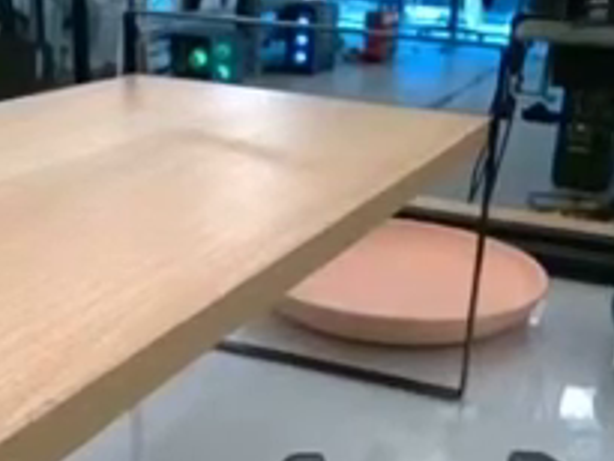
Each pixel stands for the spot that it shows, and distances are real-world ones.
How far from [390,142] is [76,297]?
211 millimetres

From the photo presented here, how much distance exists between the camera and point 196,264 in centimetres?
26.6

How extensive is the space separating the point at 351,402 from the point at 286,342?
79 millimetres

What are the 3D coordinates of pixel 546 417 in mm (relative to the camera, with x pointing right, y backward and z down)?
(126, -498, 98)

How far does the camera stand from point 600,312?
25.39 inches

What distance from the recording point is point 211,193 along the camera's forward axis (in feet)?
1.089

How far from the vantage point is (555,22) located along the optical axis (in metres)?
1.047

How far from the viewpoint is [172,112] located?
0.463 metres

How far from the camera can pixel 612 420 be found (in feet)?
1.631

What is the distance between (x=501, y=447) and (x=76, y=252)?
27.2cm

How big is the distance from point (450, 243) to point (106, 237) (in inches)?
18.79

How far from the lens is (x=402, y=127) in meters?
0.449

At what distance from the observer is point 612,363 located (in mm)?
565

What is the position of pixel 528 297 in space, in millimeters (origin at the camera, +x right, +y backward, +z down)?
(137, -597, 42)

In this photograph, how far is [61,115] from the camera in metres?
0.442

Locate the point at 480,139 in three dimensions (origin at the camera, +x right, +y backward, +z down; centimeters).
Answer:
(8.0, -45.3, -4.1)
